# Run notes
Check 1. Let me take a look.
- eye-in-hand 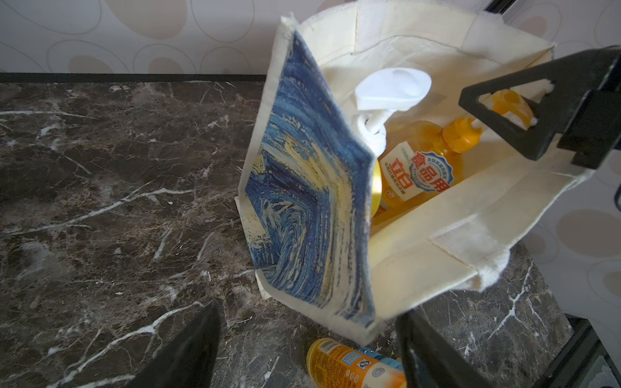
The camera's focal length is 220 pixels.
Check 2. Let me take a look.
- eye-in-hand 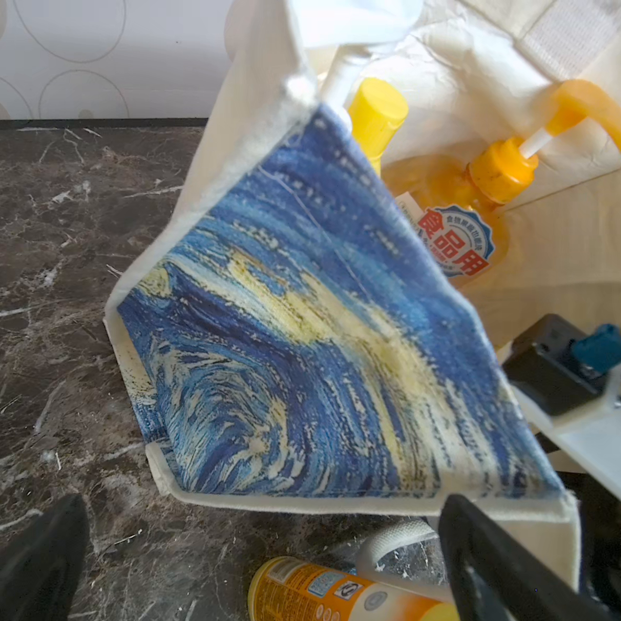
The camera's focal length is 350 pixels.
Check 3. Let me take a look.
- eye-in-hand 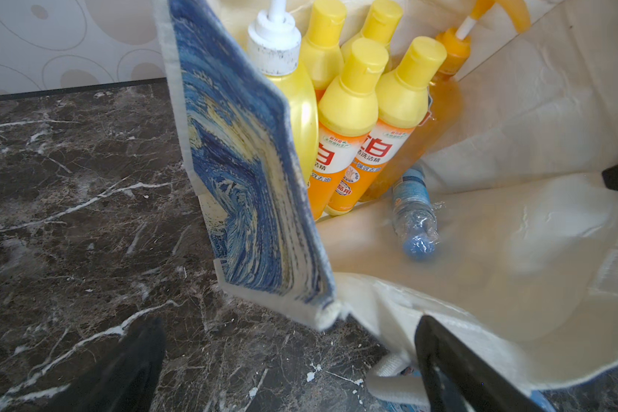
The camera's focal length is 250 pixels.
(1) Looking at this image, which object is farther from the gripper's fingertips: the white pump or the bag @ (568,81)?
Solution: The bag
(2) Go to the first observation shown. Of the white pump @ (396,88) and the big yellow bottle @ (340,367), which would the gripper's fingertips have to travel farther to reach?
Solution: The big yellow bottle
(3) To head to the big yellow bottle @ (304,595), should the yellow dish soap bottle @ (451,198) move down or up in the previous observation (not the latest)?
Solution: Down
